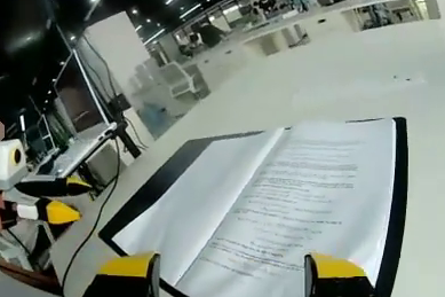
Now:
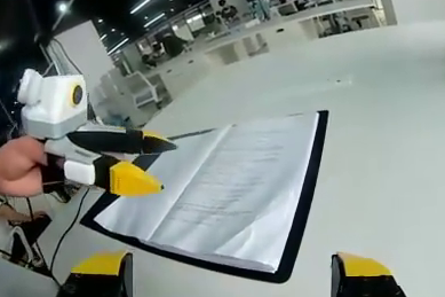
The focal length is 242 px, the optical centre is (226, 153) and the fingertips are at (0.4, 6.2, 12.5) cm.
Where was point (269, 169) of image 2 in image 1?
[342, 196]
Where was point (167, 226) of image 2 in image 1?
[200, 270]
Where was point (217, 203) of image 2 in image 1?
[271, 245]
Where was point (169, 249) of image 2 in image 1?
out of view
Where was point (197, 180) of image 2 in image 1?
[241, 206]
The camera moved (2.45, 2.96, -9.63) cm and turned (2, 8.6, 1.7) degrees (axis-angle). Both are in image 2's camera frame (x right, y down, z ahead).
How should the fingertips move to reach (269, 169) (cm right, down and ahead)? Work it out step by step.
Same point in image 1: (342, 196)
Lens distortion: too large to triangulate
Estimated depth: about 33.1 cm
Right of the camera = (x - centre x) * depth / focal length = (269 - 226) * 33.1 / 242 = 5.9 cm
Down from the camera = (y - centre y) * depth / focal length = (169 - 153) * 33.1 / 242 = 2.2 cm
Offset = (right, down, depth) - fingertips = (5.9, 2.2, 33.1) - (0.4, 6.2, 12.5) = (5.5, -4.0, 20.6) cm
If I closed now, would that point be between the fingertips? no
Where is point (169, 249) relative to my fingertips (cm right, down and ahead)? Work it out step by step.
Same point in image 1: out of view, so can't triangulate
Estimated depth: about 28.5 cm
Right of the camera: about -7.2 cm
Down from the camera: about 12.2 cm
Offset = (right, down, depth) - fingertips = (-7.2, 12.2, 28.5) - (0.4, 6.2, 12.5) = (-7.6, 6.0, 16.0) cm
If I closed now, would that point be between the fingertips? no
